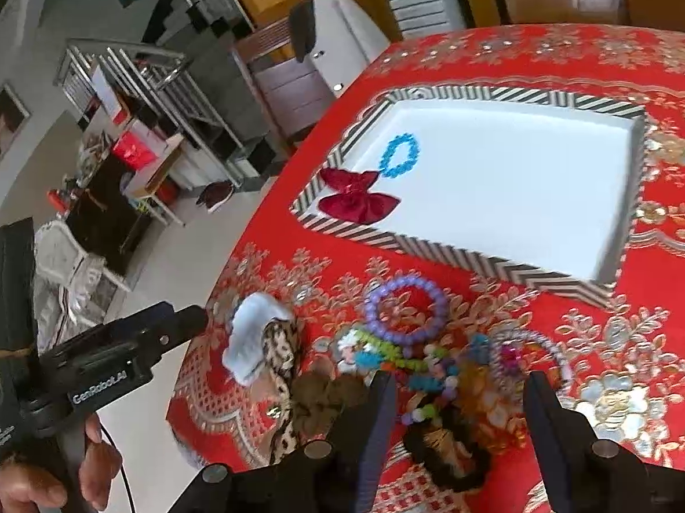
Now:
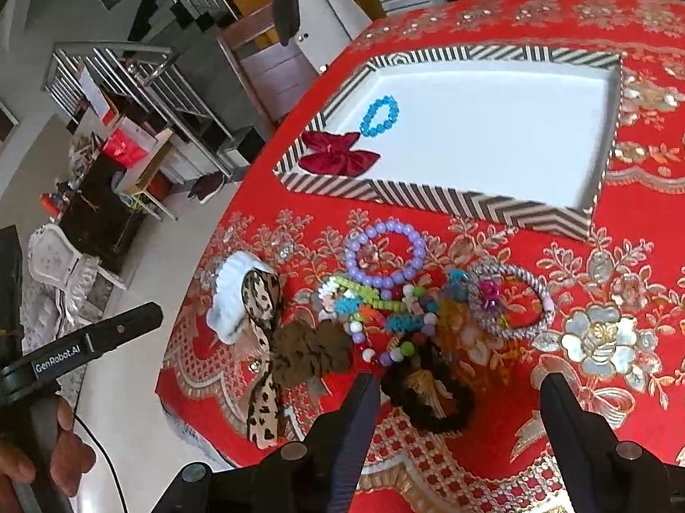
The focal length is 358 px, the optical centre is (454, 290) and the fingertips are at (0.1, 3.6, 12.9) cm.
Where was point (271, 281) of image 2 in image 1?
[290, 329]
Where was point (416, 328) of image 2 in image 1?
[438, 390]
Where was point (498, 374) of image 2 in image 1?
[515, 437]
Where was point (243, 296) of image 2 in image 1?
[264, 346]
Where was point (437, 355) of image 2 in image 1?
[457, 416]
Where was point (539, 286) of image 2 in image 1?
[558, 354]
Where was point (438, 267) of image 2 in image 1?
[460, 327]
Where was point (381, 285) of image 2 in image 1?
[402, 342]
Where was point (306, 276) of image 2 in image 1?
[325, 323]
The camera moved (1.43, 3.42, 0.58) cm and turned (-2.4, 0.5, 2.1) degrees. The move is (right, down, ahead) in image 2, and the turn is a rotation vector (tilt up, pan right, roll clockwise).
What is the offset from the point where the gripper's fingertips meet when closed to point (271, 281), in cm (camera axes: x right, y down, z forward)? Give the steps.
Same point in image 1: (290, 329)
Lens distortion: too large to triangulate
Depth ≈ 27.6 cm
Right of the camera ≈ -15.6 cm
Down from the camera ≈ -0.8 cm
Offset = (right, down, depth) − fingertips = (-15.6, -0.8, 27.6) − (0.1, 3.6, 12.9) = (-15.7, -4.4, 14.7) cm
Is that point where the fingertips would close? no
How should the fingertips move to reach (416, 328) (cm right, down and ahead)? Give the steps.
Same point in image 1: (438, 390)
Lens distortion: small
Without the rotation = (438, 390) rotated by (2.4, -0.5, -2.1) degrees = (438, 375)
Disparity in y = 375 − 328 = 47 px
Pixels from centre = 375 − 290 = 85 px
Depth = (focal length × move down − pixels from centre × move ahead) ÷ disparity = (358 × 3.42 − 85 × 0.58) ÷ 47 = (1224.36 − 49.3) ÷ 47 = 1175.06 ÷ 47 = 25.0 cm
Right of the camera = (x − centre x) × depth ÷ focal length = (416 − 454) × 25.0 ÷ 358 = -2.7 cm
Down from the camera = (y − centre y) × depth ÷ focal length = (328 − 290) × 25.0 ÷ 358 = 2.7 cm
Offset = (right, down, depth) − fingertips = (-2.7, 2.7, 25.0) − (0.1, 3.6, 12.9) = (-2.8, -0.9, 12.1) cm
Is that point where the fingertips would close? no
